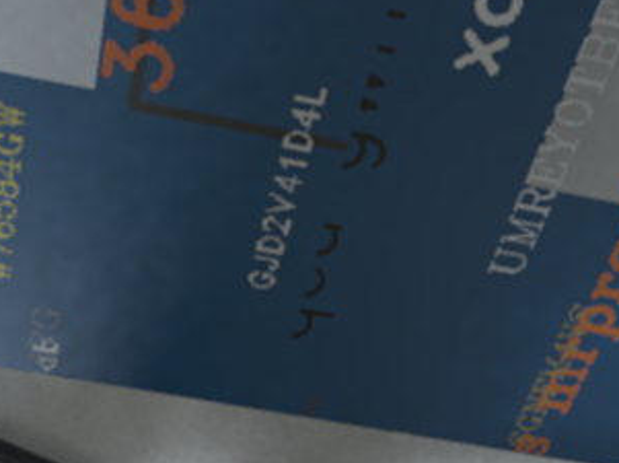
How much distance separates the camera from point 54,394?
0.110 meters

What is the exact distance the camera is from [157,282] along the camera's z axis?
0.088m

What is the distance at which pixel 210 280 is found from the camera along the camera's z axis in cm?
8.9

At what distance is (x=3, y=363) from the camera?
92 mm

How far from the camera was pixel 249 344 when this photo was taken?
0.303 feet

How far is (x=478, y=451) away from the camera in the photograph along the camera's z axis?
0.118m

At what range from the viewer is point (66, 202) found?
8.4 centimetres
